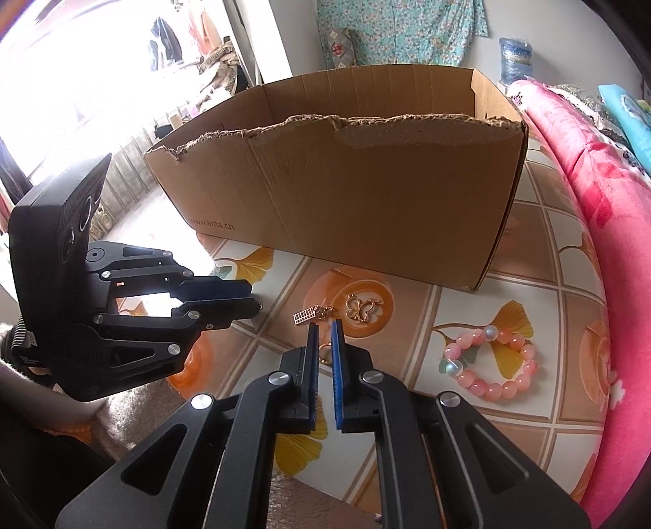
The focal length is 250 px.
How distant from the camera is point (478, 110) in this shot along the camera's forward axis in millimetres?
180

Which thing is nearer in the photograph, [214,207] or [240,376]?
[240,376]

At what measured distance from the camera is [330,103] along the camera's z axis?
0.941 feet

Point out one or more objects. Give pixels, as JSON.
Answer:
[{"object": "gold ring", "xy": [324, 352]}]

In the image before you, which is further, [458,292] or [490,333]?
[458,292]

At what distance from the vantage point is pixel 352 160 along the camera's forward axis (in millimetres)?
110

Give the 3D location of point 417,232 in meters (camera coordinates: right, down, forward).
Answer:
(0.051, -0.020, 0.129)

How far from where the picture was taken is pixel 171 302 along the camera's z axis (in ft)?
0.671

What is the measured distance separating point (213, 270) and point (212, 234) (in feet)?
0.172

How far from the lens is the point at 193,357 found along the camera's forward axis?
162mm

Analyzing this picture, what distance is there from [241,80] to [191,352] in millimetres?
2172

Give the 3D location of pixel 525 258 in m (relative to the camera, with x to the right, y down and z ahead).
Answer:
(0.155, -0.008, 0.145)

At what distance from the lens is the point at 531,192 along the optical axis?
0.182m

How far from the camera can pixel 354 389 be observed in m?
0.077

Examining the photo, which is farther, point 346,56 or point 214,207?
point 346,56

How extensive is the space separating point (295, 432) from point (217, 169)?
16.4cm

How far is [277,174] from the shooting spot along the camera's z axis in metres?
0.138
